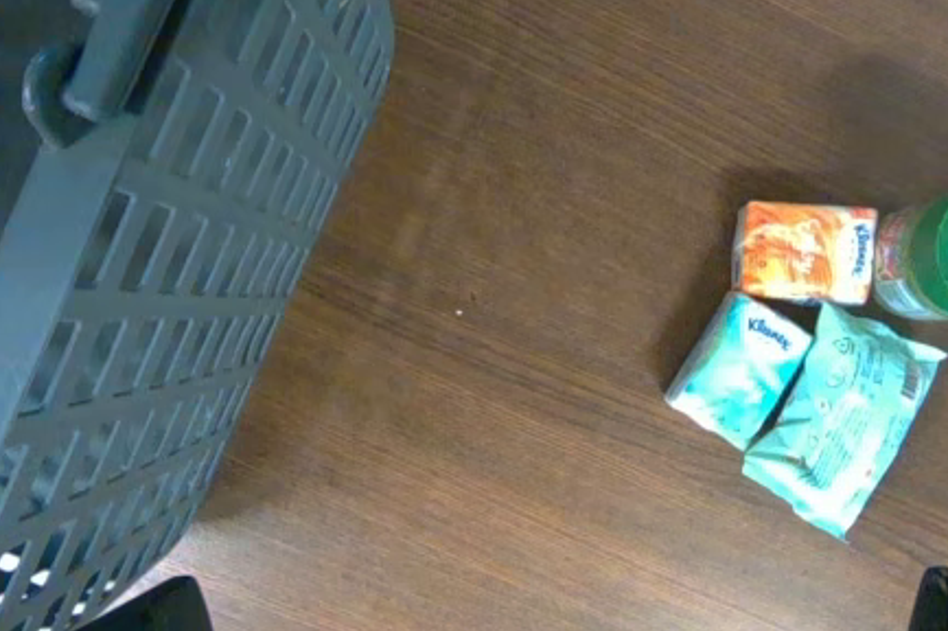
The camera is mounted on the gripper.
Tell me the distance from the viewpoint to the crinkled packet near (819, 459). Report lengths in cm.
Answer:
38.4 cm.
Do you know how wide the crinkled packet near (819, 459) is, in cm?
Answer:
6.3 cm.
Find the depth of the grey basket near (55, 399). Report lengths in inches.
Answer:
7.7 in.
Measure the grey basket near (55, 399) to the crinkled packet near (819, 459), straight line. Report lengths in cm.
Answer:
33.9 cm.
